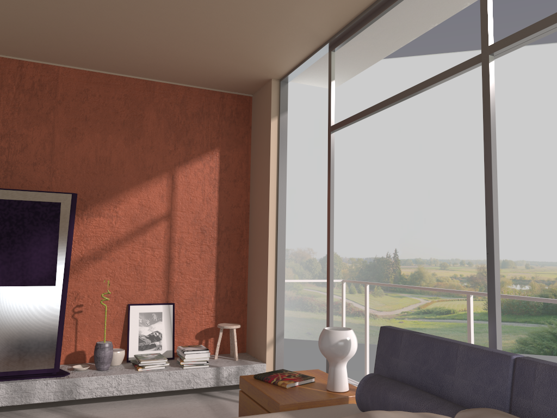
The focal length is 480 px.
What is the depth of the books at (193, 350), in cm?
466.6
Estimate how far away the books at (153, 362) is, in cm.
451.4
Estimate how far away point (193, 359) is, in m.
4.641
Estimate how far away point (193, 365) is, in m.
4.638
